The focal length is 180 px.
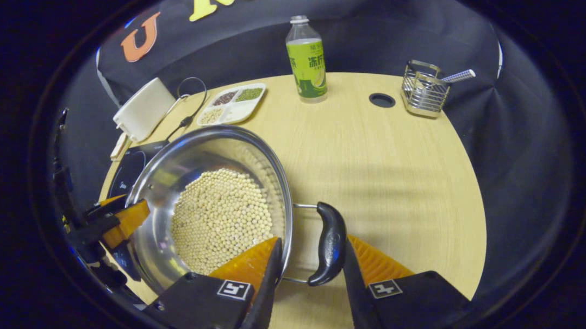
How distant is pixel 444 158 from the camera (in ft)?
0.672

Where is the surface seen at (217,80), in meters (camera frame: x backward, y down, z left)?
(-0.561, -0.374, 0.304)

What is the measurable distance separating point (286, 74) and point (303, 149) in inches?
16.86

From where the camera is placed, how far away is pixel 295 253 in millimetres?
186

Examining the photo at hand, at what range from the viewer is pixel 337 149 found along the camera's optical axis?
26.1 centimetres

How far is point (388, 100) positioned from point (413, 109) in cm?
6.6

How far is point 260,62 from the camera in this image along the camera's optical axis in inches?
19.81

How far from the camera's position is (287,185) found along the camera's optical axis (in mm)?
146

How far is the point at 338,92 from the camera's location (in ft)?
1.148

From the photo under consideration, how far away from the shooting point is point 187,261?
0.179 meters

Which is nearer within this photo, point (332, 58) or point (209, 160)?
point (209, 160)

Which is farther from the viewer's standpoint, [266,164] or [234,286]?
[266,164]

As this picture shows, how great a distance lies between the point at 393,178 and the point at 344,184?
7.2 centimetres

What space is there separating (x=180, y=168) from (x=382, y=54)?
2.102 feet

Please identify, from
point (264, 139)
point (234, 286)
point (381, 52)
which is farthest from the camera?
point (381, 52)

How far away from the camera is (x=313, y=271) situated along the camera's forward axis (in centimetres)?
16.8

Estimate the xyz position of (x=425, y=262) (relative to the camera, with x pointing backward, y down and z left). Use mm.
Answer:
(-133, 136, -160)

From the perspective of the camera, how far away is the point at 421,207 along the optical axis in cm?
17.7

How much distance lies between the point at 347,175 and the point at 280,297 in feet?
0.686

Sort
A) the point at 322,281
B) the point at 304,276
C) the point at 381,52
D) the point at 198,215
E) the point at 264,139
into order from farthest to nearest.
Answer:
the point at 381,52
the point at 264,139
the point at 198,215
the point at 304,276
the point at 322,281

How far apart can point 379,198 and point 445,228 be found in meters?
0.113

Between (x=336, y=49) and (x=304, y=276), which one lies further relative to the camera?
(x=336, y=49)

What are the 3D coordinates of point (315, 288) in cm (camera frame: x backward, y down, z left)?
(-15.3, 16.5, -2.2)
